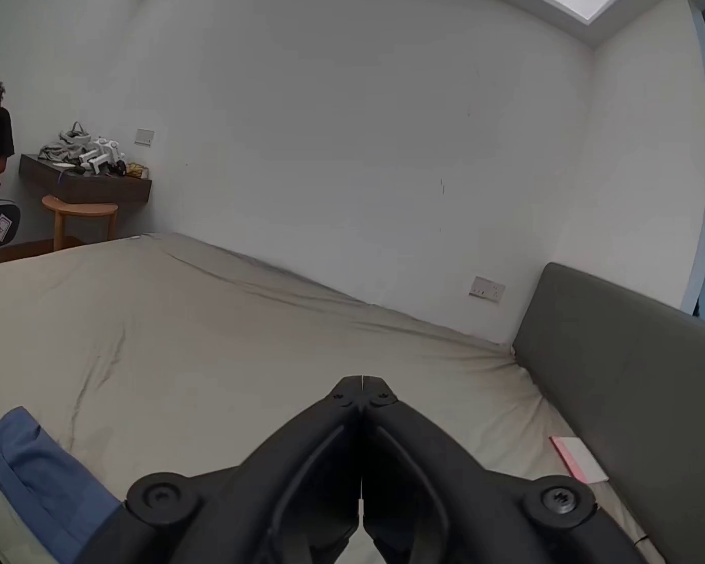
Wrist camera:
> Which of the spot at pixel (401,218) and the spot at pixel (606,308) is at the greater distance from the camera?
The spot at pixel (401,218)
> In this photo, does the spot at pixel (528,133) lie less than 2.1 meters from the point the shot was taken from?
Yes
> Please compute the straight-line distance between the spot at pixel (528,133) and the spot at pixel (401,218). Give it in meters.
0.79 meters
> Please tell me the depth of the spot at pixel (252,87) as seen from the camera. Give it in meters.
1.24 meters
> Compute the depth of the spot at pixel (386,54) in camera coordinates. Give it in meters.
1.13 meters
